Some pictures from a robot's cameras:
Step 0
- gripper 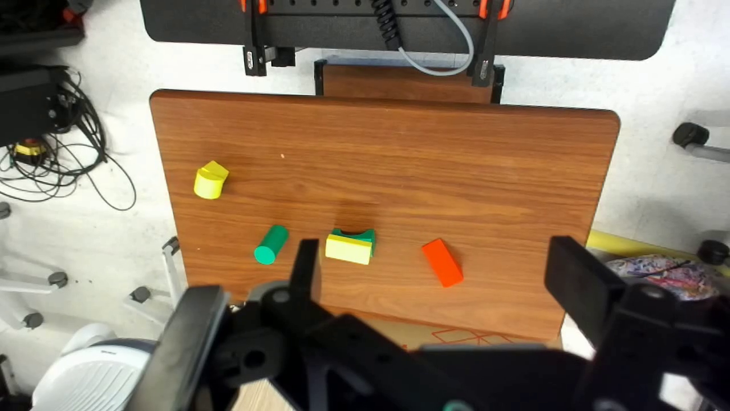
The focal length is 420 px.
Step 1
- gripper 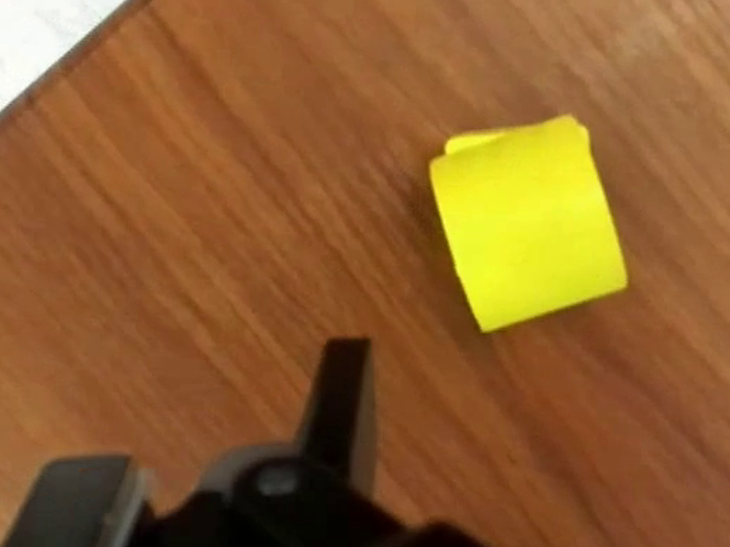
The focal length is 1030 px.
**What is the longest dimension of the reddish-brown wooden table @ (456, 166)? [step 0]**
23.3 inches

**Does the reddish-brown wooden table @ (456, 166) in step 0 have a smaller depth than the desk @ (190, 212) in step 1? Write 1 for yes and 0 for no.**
0

